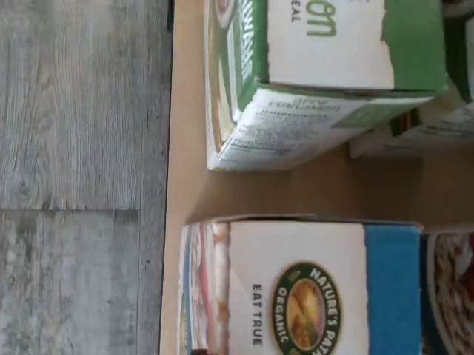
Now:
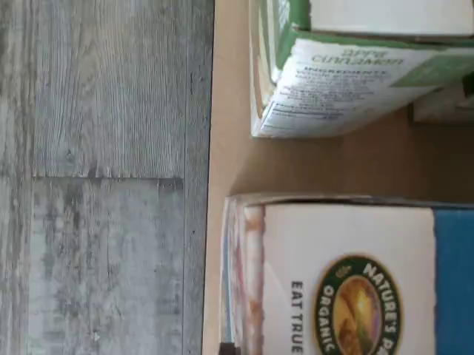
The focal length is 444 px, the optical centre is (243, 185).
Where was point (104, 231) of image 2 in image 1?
[57, 263]
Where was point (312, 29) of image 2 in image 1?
[270, 81]
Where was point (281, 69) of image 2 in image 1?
[242, 111]
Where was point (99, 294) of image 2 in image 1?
[51, 327]
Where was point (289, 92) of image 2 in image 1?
[247, 129]
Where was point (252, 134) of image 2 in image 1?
[209, 168]
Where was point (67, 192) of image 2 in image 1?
[20, 224]
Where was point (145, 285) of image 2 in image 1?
[98, 316]
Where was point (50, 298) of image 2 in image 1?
[0, 332]
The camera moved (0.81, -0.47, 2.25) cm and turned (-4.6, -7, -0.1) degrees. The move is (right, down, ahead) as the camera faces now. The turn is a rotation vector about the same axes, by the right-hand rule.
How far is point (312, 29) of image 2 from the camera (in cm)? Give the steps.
In image 1: (270, 81)
Lens distortion: small
Corrected for the turn = (270, 81) rotated by (4.6, 7, 0.1) degrees = (327, 41)
Shift in x = 327 - 312 = 15 px
Pixels from centre = 327 - 243 = 84 px
Depth = (focal length * move right - pixels from centre * move ahead) / shift = (444 * 0.81 - 84 * 2.25) / 15 = (359.64 - 189) / 15 = 170.64 / 15 = 11.4 cm
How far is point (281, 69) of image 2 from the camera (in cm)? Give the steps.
In image 1: (242, 111)
Lens distortion: small
Corrected for the turn = (242, 111) rotated by (4.6, 7, 0.1) degrees = (297, 73)
Shift in x = 297 - 281 = 16 px
Pixels from centre = 297 - 243 = 54 px
Depth = (focal length * move right - pixels from centre * move ahead) / shift = (444 * 0.81 - 54 * 2.25) / 16 = (359.64 - 121.5) / 16 = 238.14 / 16 = 14.9 cm
